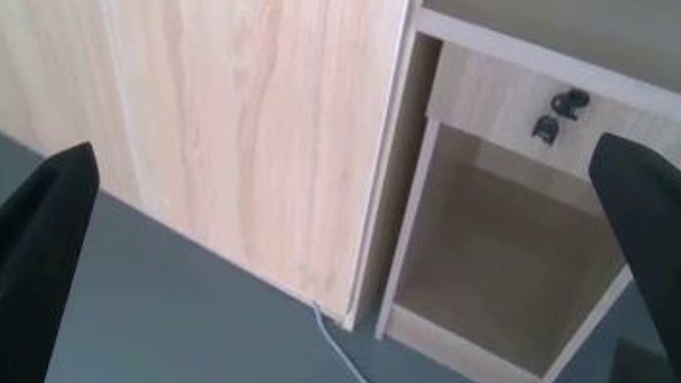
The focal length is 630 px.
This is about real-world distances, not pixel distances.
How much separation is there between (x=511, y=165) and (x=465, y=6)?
590 millimetres

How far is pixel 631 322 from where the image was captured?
46.13 inches

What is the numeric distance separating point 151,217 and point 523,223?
0.683 m

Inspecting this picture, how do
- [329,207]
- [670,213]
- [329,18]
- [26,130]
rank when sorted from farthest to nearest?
1. [26,130]
2. [329,207]
3. [329,18]
4. [670,213]

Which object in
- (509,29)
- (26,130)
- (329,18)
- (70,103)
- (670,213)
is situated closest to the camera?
(670,213)

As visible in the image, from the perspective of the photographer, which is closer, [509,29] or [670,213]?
[670,213]

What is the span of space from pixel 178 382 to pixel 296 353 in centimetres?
20.0

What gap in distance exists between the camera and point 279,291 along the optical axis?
1.138 m

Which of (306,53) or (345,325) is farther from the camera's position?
(345,325)

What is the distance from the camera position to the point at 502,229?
1136 mm

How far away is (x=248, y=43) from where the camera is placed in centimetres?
75.9

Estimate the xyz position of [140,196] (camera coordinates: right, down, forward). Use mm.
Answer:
(-357, 10, 1107)

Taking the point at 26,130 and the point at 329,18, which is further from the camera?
the point at 26,130

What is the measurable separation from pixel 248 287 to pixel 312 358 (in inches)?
6.81

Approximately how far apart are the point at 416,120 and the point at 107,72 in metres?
0.469

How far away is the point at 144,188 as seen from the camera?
3.546ft

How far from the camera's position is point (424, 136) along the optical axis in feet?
2.524

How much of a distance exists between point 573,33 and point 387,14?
0.176 meters

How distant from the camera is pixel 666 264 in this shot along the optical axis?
0.111 metres

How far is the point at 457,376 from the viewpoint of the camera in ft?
3.546

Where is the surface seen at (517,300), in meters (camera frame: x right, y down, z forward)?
(0.282, 0.177, 1.056)

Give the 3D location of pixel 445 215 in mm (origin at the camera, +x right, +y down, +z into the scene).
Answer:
(182, 44, 1137)

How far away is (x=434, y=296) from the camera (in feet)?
3.428
